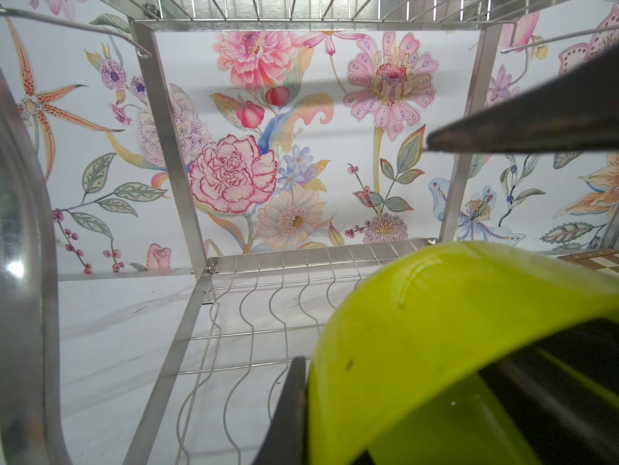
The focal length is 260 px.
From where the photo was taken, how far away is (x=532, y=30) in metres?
0.39

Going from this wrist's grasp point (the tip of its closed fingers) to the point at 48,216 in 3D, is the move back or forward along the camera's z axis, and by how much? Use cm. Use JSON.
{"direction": "forward", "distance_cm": 3.6}

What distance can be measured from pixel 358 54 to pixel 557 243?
54.9 cm

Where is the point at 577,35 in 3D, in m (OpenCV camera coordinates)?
(0.416, -0.285, 0.393)

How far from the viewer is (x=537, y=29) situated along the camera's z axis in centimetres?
39.0

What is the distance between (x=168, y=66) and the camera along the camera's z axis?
395 mm

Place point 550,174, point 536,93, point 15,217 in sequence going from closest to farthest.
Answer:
point 536,93
point 15,217
point 550,174

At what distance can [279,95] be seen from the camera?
42.0 centimetres

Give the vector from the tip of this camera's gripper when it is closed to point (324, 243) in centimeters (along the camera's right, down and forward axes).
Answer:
(3.0, -3.0, 43.0)

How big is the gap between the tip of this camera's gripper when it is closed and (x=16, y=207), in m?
0.16

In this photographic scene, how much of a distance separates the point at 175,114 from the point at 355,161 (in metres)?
0.31

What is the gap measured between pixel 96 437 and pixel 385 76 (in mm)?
553

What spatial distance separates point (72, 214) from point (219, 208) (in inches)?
10.50

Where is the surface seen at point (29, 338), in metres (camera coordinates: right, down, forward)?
(-0.134, 0.047, 0.127)

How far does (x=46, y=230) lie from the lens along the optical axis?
5.16 inches

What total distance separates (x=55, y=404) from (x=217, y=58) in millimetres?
420

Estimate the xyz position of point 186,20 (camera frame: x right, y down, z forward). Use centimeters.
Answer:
(-12.8, -20.6, 26.8)

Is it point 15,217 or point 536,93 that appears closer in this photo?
point 536,93

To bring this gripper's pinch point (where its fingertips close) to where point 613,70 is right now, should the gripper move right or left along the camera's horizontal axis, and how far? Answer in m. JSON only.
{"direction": "right", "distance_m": 0.039}

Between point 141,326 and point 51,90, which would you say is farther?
point 51,90

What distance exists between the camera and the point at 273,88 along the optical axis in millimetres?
414

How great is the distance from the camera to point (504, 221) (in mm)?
530

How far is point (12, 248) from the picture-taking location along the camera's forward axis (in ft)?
0.42

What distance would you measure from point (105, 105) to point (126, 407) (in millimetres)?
406

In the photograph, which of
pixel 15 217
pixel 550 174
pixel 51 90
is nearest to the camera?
pixel 15 217

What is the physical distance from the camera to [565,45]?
0.40 m

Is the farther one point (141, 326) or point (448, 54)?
point (448, 54)
